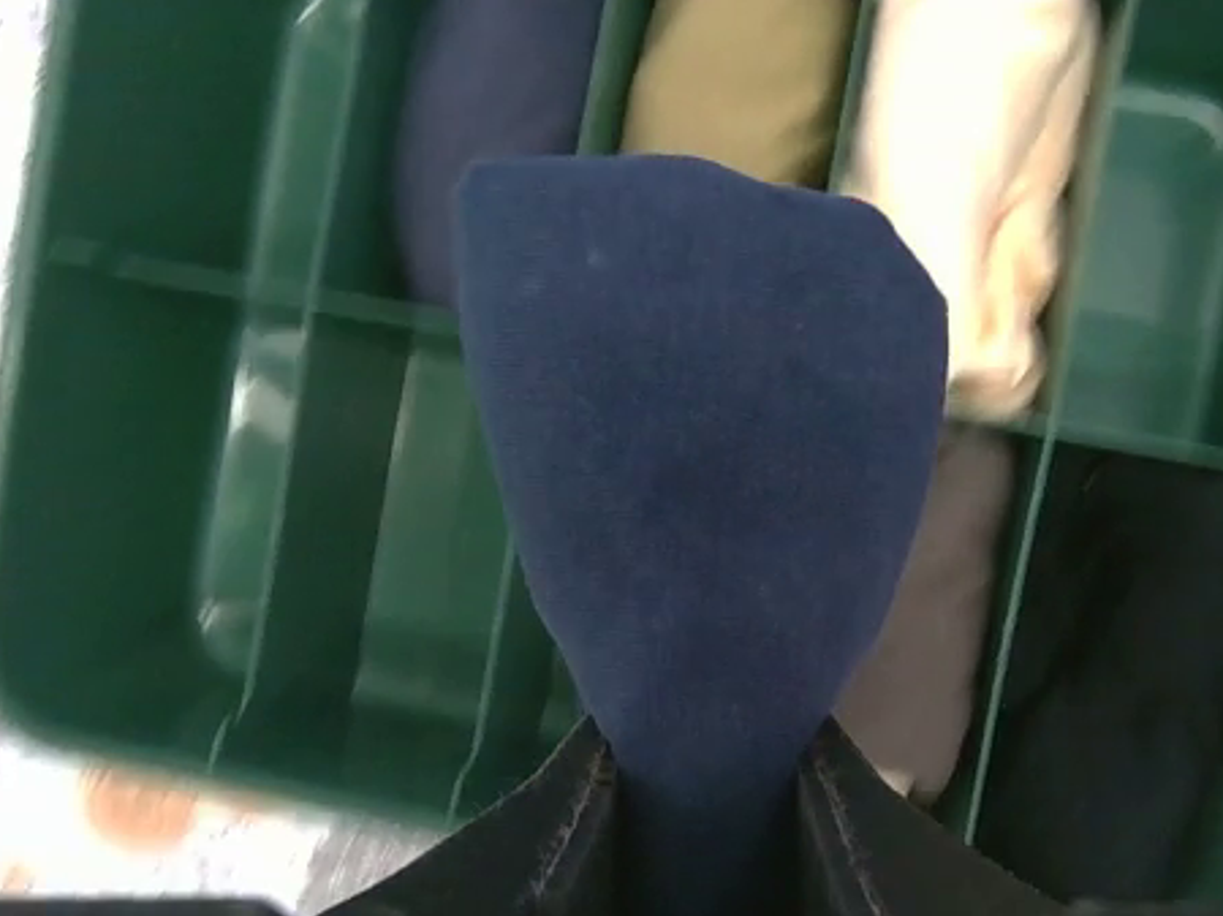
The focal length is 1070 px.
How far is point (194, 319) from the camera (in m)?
0.30
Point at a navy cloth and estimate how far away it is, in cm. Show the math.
Pixel: (512, 23)
Edges: (402, 106), (578, 139)
Apparent span = √((578 - 402)² + (139 - 106)²) = 179 px
Real span ≈ 4.5 cm
Distance from the camera = focal length · real span / apparent span = 1070 · 4.5 / 179 = 26.9 cm
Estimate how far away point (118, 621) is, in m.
0.29
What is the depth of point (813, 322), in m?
0.12
